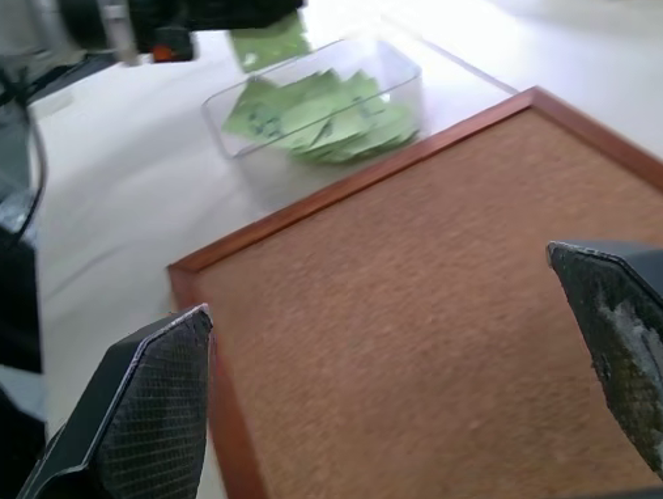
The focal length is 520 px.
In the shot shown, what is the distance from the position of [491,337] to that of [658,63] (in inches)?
11.57

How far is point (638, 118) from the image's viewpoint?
1.182ft

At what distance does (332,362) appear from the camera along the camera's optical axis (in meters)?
0.266

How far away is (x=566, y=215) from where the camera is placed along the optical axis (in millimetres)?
299

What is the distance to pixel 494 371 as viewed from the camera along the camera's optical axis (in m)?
0.241

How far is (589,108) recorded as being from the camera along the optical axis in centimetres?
37.9

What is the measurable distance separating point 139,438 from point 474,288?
0.764 feet

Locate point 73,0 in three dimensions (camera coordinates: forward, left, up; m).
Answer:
(0.306, 0.151, 0.146)

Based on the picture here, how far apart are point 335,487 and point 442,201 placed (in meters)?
0.188

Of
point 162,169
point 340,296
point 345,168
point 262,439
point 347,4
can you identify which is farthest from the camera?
point 347,4

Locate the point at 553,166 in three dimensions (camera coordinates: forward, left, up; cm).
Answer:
(33.1, -14.3, 5.3)

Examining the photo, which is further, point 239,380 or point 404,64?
point 404,64

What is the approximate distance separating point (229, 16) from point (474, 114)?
0.200 metres

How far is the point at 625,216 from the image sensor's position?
0.288m

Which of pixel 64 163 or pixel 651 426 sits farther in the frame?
pixel 64 163

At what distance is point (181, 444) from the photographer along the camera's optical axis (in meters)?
0.079

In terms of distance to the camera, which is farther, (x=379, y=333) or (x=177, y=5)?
(x=177, y=5)

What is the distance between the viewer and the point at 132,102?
54.9 cm

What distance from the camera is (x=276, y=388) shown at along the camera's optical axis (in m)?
0.263

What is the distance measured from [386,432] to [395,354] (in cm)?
4.2

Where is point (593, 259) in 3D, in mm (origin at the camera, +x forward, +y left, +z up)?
(83, -42, -2)

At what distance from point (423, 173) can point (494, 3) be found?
0.269 metres

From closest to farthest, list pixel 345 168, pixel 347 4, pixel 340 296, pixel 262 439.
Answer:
pixel 262 439 → pixel 340 296 → pixel 345 168 → pixel 347 4
